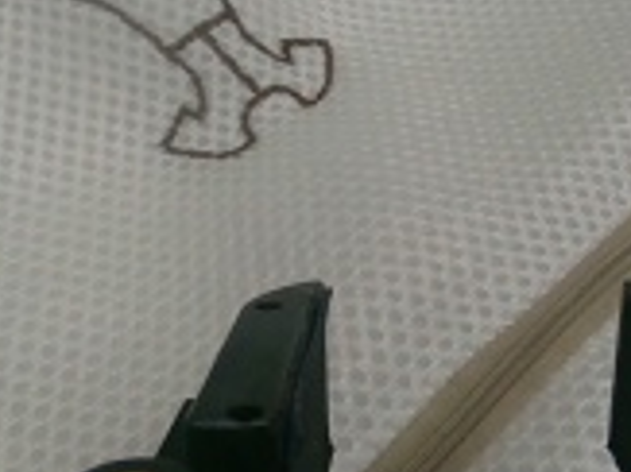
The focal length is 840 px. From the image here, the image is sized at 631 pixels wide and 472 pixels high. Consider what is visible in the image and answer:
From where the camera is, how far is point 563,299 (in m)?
0.169

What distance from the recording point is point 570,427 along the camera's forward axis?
154mm

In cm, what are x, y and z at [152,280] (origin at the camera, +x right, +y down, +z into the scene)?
(-3.4, 1.0, 18.0)

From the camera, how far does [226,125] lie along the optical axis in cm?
20.0

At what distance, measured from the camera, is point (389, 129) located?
0.199 metres

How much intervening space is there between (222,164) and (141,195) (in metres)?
0.019

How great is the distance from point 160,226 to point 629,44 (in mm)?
119

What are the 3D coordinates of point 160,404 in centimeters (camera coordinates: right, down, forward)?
(-3.0, 3.3, 16.3)

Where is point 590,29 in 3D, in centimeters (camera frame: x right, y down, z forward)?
(6.8, -5.1, 20.6)

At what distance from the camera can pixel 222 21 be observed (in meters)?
0.208

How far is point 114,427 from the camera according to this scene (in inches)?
6.31

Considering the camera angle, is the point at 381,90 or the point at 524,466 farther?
the point at 381,90

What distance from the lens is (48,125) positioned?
0.192 meters

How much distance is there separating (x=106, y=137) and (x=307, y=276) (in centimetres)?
5.7

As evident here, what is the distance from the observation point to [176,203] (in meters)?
0.191

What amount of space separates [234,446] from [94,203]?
0.122m

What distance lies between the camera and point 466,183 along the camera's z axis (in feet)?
0.613

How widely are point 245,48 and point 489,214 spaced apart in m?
0.072
